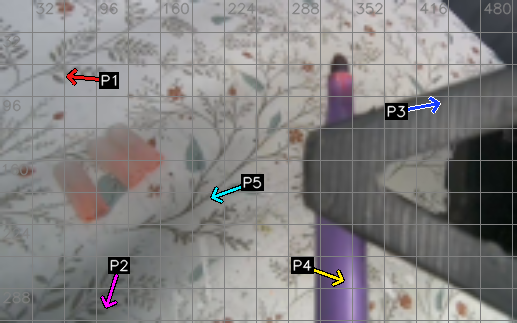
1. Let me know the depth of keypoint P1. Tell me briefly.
I'd say 304 mm.
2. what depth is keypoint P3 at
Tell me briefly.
About 59 mm from the camera.
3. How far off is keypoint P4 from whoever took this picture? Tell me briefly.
Maybe 86 mm.
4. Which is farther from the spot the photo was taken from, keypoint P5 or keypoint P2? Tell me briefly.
Keypoint P5 is more distant.
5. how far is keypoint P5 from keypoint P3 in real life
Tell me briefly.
229 mm or so.
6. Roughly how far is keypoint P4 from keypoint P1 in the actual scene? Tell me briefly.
They're about 283 mm apart.
